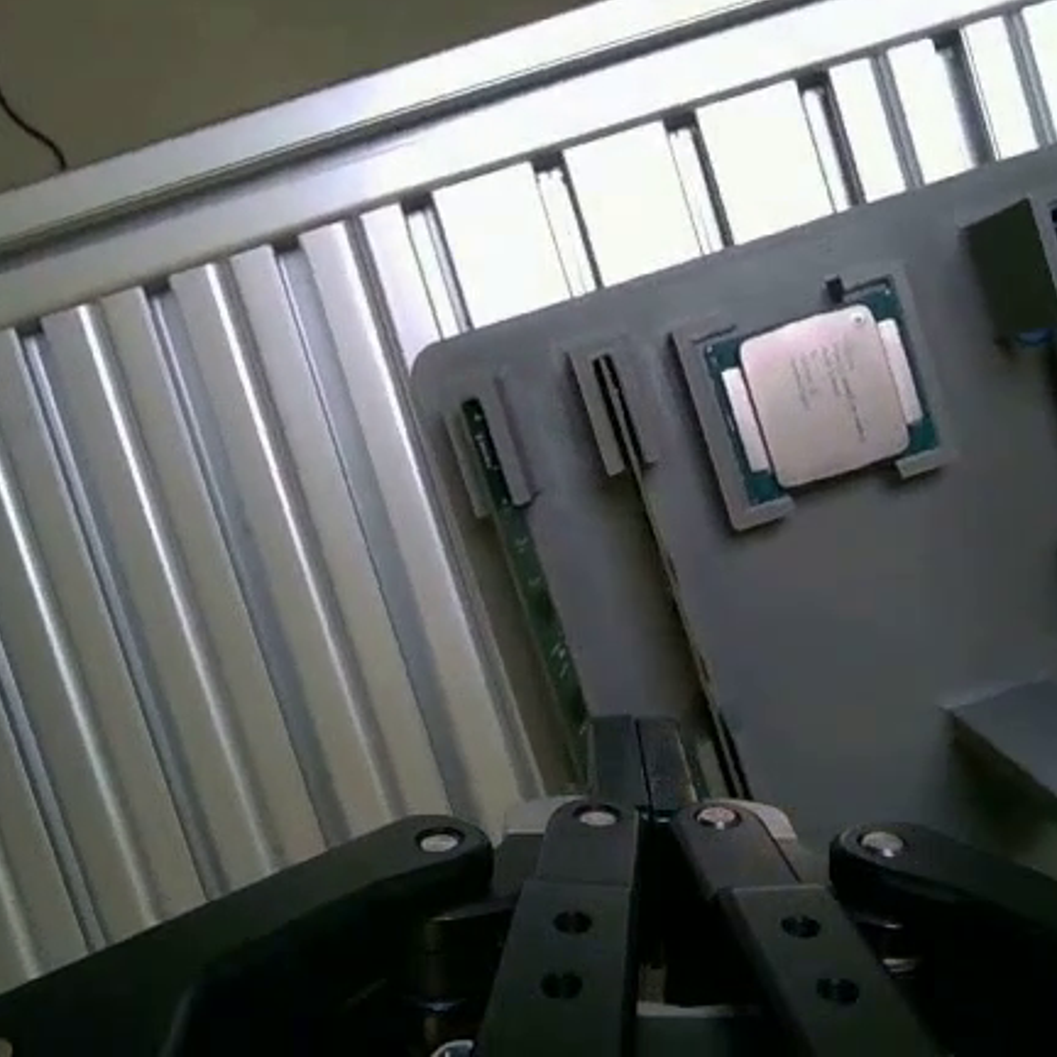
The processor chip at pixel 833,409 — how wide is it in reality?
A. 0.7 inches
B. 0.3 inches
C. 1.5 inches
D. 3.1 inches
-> C
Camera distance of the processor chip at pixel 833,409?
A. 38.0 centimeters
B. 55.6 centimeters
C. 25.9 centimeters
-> C
